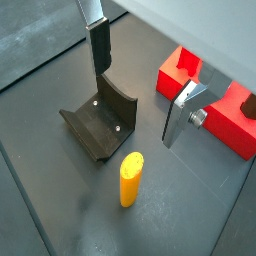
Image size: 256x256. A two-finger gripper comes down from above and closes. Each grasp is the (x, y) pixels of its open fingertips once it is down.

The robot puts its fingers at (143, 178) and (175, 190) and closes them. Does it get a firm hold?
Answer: No

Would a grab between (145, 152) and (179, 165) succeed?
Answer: No

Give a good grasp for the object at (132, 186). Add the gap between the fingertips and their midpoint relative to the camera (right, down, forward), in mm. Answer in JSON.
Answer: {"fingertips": [[116, 169], [146, 186]], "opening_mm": 47, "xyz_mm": [8, 54, 224]}

